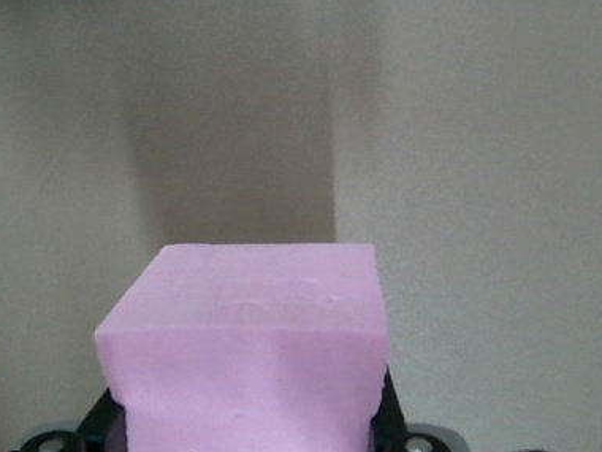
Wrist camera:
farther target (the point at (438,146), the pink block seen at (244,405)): The point at (438,146).
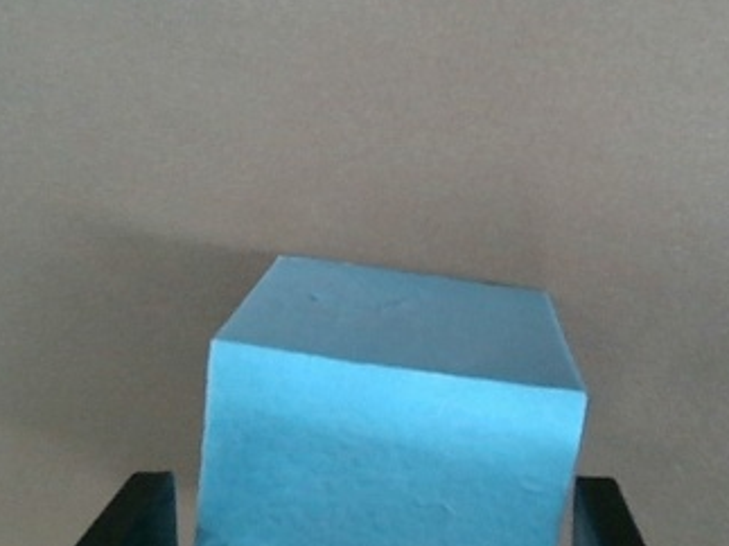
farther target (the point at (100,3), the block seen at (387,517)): The point at (100,3).
